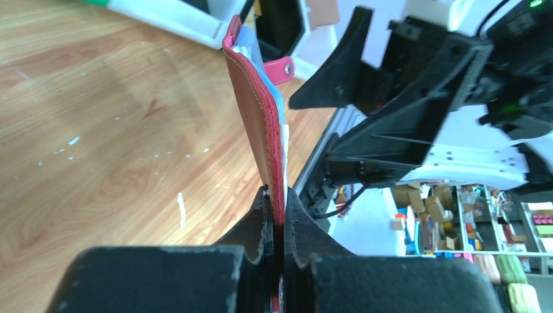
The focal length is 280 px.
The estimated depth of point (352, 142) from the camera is 8 inches.
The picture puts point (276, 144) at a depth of 4 inches.
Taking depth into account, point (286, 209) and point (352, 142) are 5 inches apart.
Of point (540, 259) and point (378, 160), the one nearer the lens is point (378, 160).
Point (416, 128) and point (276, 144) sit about 7 inches from each other.
